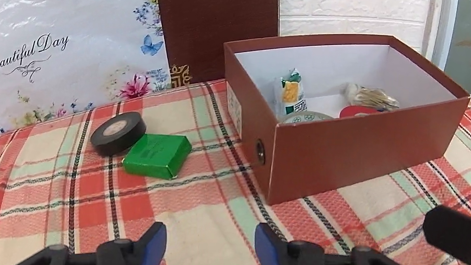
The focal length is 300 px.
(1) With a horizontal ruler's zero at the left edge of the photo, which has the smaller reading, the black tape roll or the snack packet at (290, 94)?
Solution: The black tape roll
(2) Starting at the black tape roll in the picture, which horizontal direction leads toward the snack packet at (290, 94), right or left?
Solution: Right
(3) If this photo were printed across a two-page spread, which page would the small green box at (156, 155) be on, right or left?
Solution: Left
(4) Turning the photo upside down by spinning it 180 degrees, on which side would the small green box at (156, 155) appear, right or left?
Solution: Right
